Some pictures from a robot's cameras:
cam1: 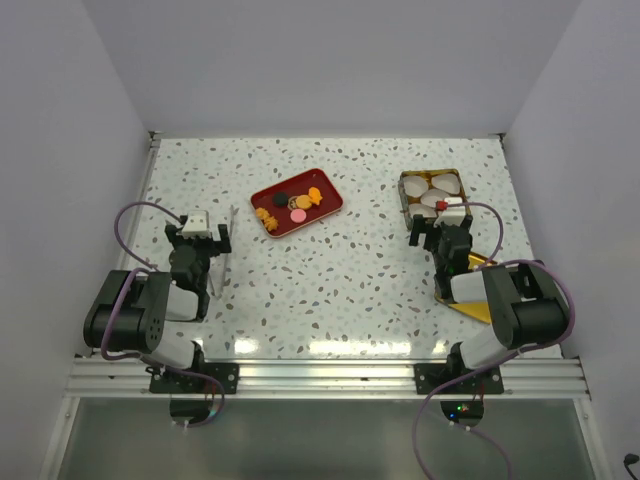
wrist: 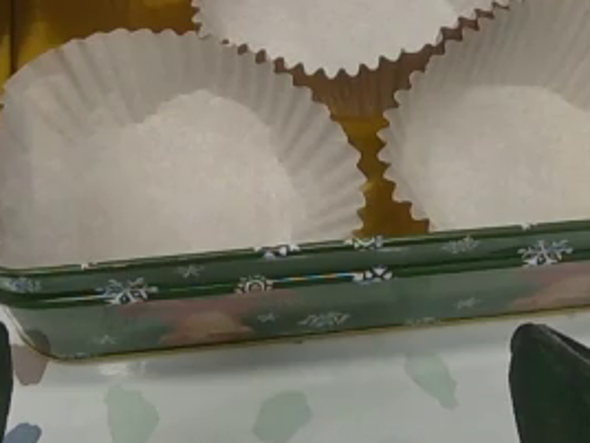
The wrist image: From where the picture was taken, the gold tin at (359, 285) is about one hundred seventy-two millimetres away.
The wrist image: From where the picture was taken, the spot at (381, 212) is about one hundred ninety-seven millimetres away.
